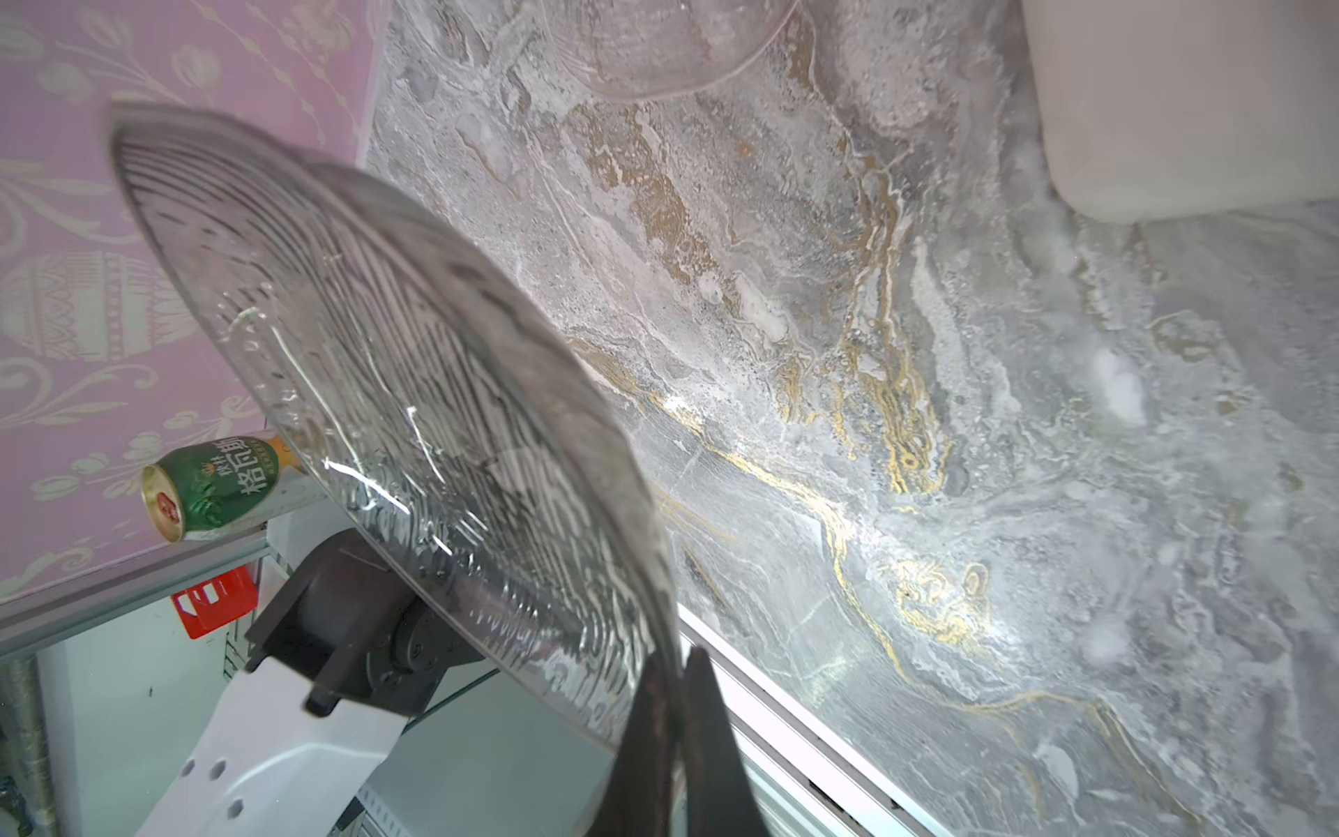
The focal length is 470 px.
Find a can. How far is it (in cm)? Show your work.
Position in the image: (225, 483)
Edges: (216, 441), (242, 530)
Apparent size = √((242 - 216)² + (530 - 441)²) = 93 px
Real size ≈ 6.3 cm
Distance = focal length · real size / apparent size = 470 · 6.3 / 93 = 31.8 cm
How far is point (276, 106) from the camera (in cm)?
35.0
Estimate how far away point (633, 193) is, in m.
0.266
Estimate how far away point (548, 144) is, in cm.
28.2
